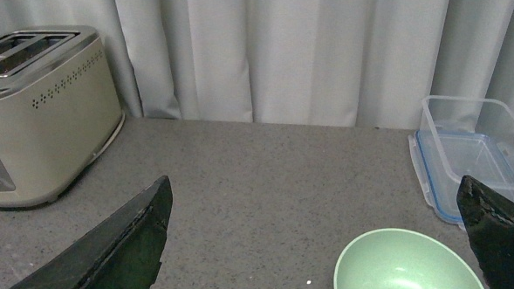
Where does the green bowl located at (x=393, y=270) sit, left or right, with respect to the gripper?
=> Right for the green bowl.
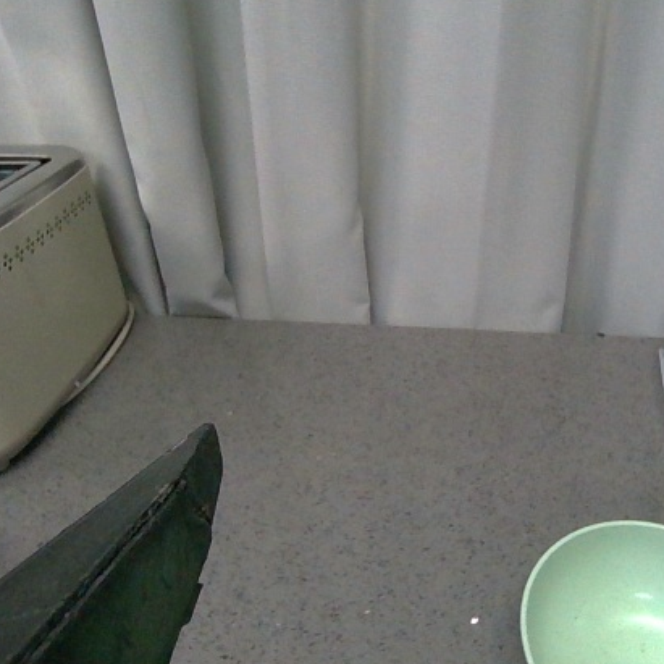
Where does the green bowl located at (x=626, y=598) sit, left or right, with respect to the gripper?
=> Right for the green bowl.
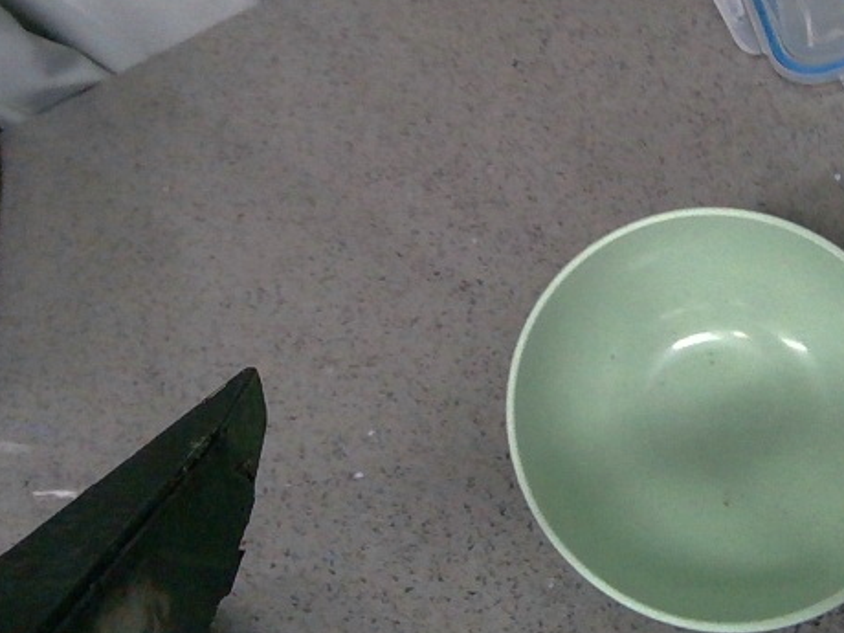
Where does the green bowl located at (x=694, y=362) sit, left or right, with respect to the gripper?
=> Right for the green bowl.
